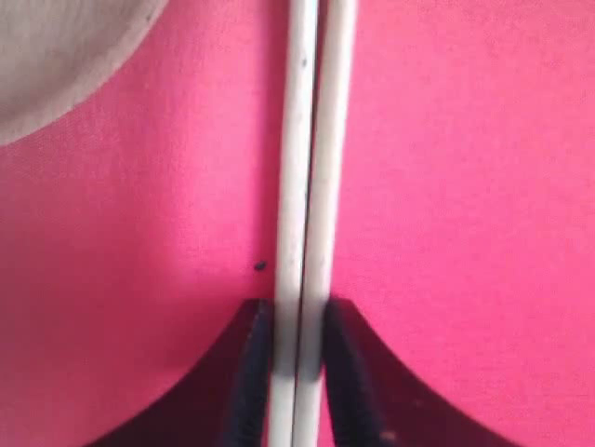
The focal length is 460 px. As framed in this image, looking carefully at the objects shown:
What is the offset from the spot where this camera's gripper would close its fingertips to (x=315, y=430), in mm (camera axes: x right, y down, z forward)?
(4, 27, 4)

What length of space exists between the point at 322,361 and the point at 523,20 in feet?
0.311

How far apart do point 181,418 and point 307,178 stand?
0.198 ft

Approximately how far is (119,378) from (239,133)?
3.00 inches

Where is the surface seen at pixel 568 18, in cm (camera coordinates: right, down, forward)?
(6.1, -4.1, 10.3)

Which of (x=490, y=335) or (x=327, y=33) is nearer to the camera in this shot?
(x=327, y=33)

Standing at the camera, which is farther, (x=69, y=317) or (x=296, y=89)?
(x=69, y=317)

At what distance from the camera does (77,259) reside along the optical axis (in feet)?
0.391

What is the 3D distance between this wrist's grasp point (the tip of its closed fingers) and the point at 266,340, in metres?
0.020

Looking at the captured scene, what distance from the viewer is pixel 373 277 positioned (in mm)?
119

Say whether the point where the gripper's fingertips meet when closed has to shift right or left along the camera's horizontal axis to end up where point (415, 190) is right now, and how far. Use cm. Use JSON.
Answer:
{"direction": "right", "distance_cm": 2.8}

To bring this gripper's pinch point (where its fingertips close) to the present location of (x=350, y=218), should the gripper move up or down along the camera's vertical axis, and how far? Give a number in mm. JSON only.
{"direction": "up", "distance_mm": 30}

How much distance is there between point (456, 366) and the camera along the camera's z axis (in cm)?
12.5

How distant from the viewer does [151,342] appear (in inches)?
4.93

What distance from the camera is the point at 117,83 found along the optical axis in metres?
0.108

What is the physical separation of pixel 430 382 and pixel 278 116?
8.3 centimetres

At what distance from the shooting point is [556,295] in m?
0.120

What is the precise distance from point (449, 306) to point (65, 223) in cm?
10.1

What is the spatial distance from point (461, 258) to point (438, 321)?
0.061 ft

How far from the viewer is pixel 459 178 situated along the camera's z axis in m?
0.112

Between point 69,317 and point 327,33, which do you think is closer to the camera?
point 327,33

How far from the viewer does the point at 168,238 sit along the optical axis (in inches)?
4.63

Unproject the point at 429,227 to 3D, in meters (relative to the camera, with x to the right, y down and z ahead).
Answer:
(0.034, 0.006, 0.116)

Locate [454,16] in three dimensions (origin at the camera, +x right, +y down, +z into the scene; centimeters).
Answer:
(3.5, -4.2, 10.3)

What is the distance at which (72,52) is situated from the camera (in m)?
0.095
